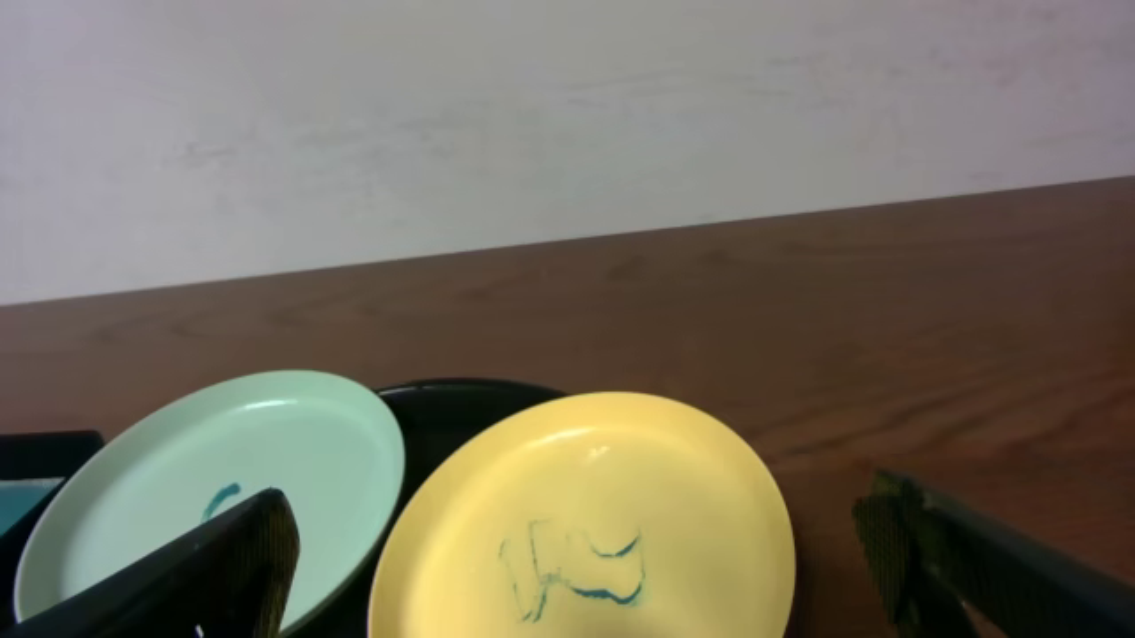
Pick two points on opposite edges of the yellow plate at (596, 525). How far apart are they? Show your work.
Physical size ≈ 17.8 cm
Opposite edges: (403, 515), (786, 515)
Apparent size = 786 − 403 = 383 px
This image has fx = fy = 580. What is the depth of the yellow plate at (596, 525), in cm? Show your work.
Distance = focal length × physical size / apparent size = 580 × 17.8 / 383 = 27.0 cm
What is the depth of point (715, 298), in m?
0.474
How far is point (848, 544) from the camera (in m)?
0.269
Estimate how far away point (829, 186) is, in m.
0.585
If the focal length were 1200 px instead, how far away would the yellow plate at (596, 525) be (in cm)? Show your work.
Distance = focal length × physical size / apparent size = 1200 × 17.8 / 383 = 55.8 cm
